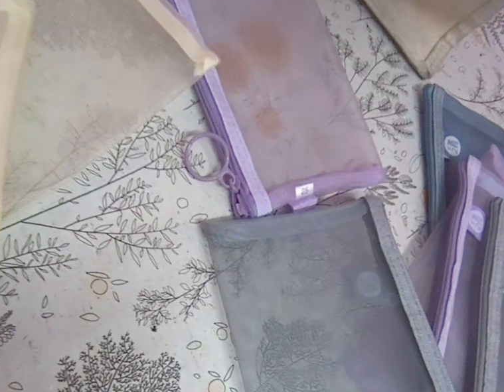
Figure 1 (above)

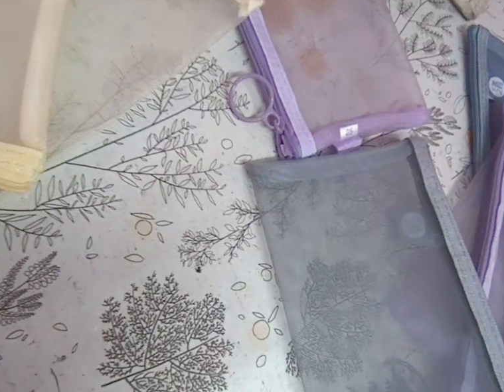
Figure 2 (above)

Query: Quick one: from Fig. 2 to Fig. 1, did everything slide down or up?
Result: down
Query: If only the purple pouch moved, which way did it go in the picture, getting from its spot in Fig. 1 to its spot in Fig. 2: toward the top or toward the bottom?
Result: toward the top
